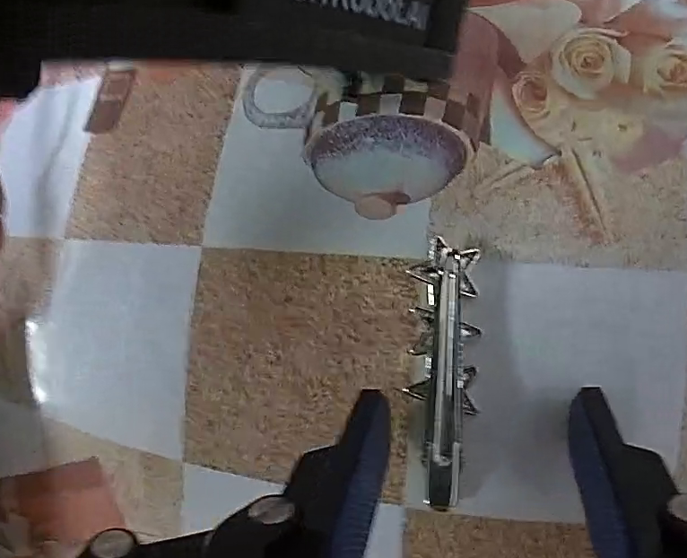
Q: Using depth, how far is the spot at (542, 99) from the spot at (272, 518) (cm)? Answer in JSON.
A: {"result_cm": 11.9}
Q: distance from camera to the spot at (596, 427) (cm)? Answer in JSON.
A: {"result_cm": 9.0}
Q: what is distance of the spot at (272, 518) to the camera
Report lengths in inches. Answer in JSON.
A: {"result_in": 3.0}
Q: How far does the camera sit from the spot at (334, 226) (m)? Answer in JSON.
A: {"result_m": 0.146}
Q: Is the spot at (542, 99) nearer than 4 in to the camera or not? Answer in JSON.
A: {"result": false}
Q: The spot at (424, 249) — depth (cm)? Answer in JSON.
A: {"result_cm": 13.7}
